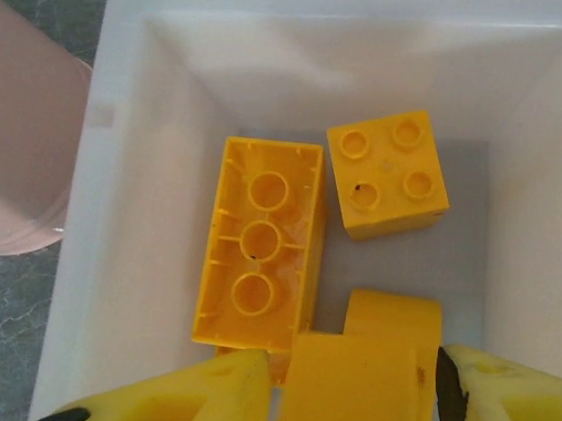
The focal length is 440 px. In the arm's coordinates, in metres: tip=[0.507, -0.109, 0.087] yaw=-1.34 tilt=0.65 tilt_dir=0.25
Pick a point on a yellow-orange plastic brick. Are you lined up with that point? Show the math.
Yellow-orange plastic brick: at (347, 418)
Where the gripper would land if lowered straight down: (350, 360)
Error right in the picture ≈ -0.001 m
Error up in the picture ≈ -0.013 m
Picture right, in the arm's axes = (cos(yaw), sin(yaw)) = (cos(-1.34), sin(-1.34)) = (0.229, -0.973)
Picture up, in the arm's axes = (-sin(yaw), cos(yaw)) = (0.973, 0.229)
Move = error right · picture right + error up · picture up = -0.001 · (0.229, -0.973) + (-0.013) · (0.973, 0.229) = (-0.013, -0.002) m
Target = tip + move = (0.507, -0.109) + (-0.013, -0.002) = (0.494, -0.111) m
Length of the move = √((-0.013)² + (-0.002)²) = 0.013 m
Lined up (within 0.02 m)? 0.013 < 0.02, so yes
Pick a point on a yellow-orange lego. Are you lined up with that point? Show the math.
Yellow-orange lego: at (409, 320)
Where the gripper would land if lowered straight down: (350, 360)
Error right in the picture ≈ 0.018 m
Error up in the picture ≈ 0.007 m
Picture right, in the arm's axes = (cos(yaw), sin(yaw)) = (cos(-1.34), sin(-1.34)) = (0.229, -0.973)
Picture up, in the arm's axes = (-sin(yaw), cos(yaw)) = (0.973, 0.229)
Move = error right · picture right + error up · picture up = 0.018 · (0.229, -0.973) + 0.007 · (0.973, 0.229) = (0.011, -0.016) m
Target = tip + move = (0.507, -0.109) + (0.011, -0.016) = (0.518, -0.125) m
Length of the move = √(0.011² + (-0.016)²) = 0.019 m
Lined up (within 0.02 m)? 0.019 < 0.02, so yes
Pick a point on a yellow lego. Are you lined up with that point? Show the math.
Yellow lego: at (385, 157)
Where the gripper would land if lowered straight down: (350, 360)
Error right in the picture ≈ 0.011 m
Error up in the picture ≈ 0.055 m
Picture right, in the arm's axes = (cos(yaw), sin(yaw)) = (cos(-1.34), sin(-1.34)) = (0.229, -0.973)
Picture up, in the arm's axes = (-sin(yaw), cos(yaw)) = (0.973, 0.229)
Move = error right · picture right + error up · picture up = 0.011 · (0.229, -0.973) + 0.055 · (0.973, 0.229) = (0.056, 0.002) m
Target = tip + move = (0.507, -0.109) + (0.056, 0.002) = (0.563, -0.107) m
Length of the move = √(0.056² + 0.002²) = 0.056 m
Lined up (within 0.02 m)? 0.056 ≥ 0.02, so no
